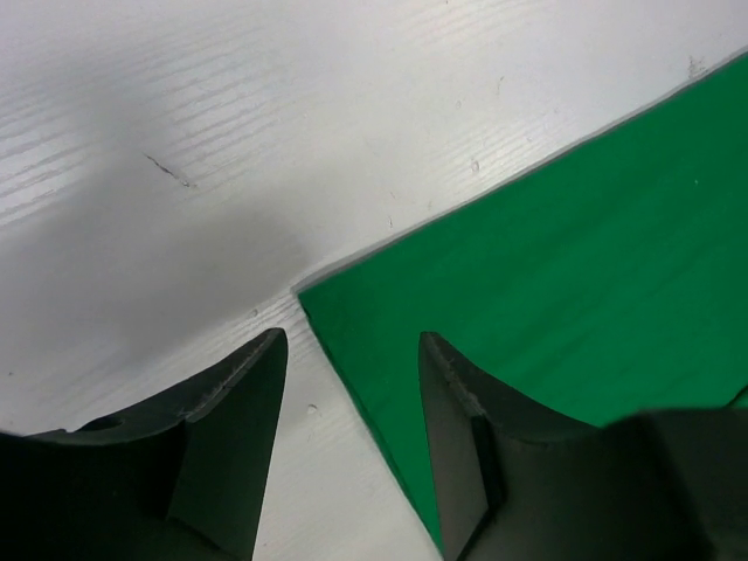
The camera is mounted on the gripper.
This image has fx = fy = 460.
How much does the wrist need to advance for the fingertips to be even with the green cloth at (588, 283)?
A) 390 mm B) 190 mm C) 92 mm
C
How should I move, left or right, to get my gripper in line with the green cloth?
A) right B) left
A
